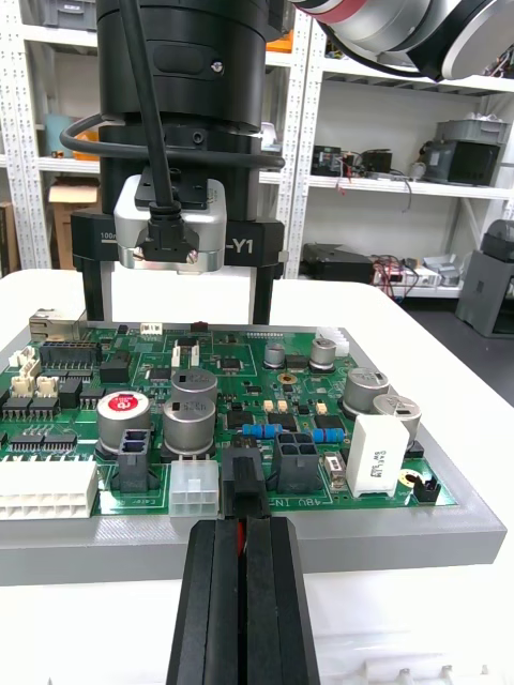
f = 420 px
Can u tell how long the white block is roughly 2.5 centimetres
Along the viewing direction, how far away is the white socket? roughly 12.6 centimetres
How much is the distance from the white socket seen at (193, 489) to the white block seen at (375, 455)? roughly 5.6 centimetres
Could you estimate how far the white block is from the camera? roughly 12.8 centimetres
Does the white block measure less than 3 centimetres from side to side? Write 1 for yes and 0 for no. 1
